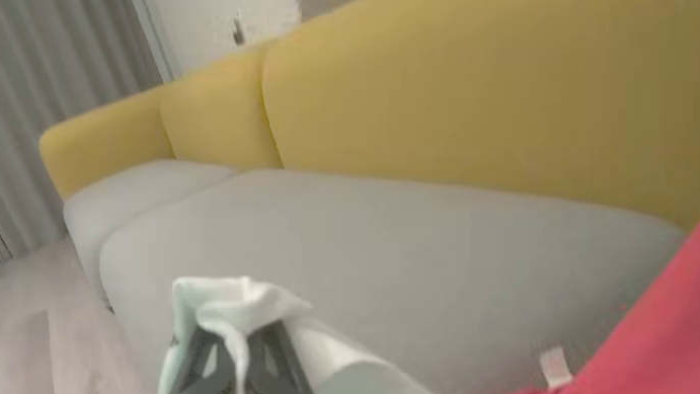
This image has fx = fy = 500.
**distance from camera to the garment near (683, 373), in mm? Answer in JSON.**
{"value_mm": 260}

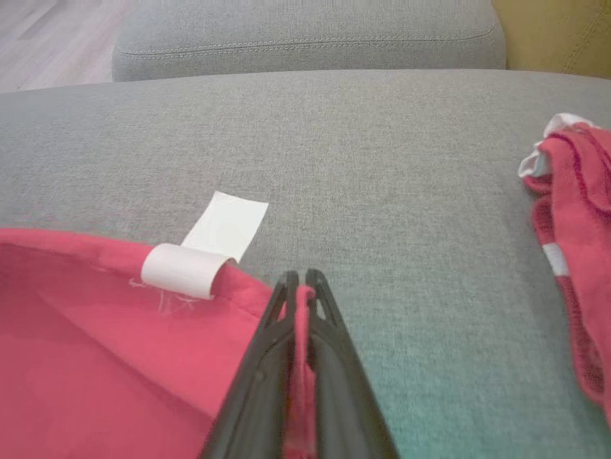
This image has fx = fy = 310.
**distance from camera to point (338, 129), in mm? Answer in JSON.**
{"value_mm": 226}

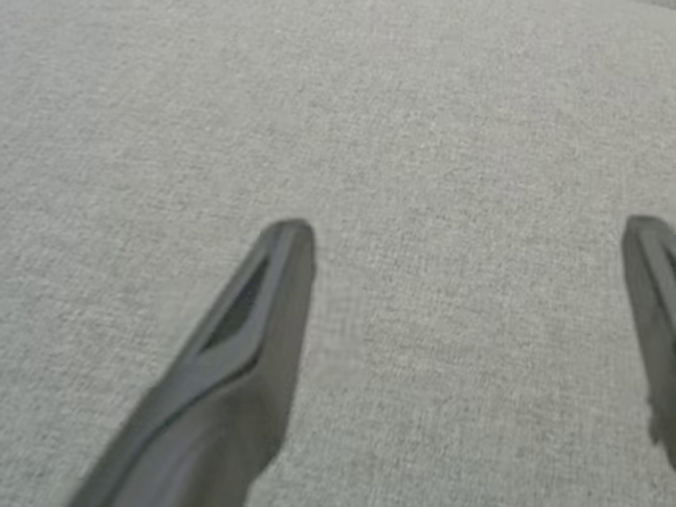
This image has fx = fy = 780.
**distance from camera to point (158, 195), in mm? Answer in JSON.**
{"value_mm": 267}

